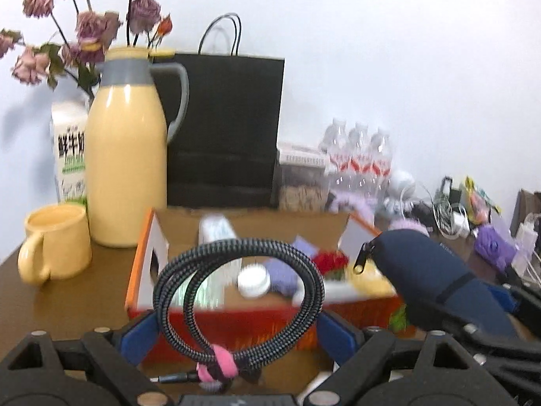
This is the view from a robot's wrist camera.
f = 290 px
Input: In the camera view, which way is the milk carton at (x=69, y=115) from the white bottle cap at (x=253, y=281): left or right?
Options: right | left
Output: left
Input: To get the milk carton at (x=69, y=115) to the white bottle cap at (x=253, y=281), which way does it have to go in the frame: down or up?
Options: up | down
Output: down
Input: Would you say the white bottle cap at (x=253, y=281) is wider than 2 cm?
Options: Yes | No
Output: Yes
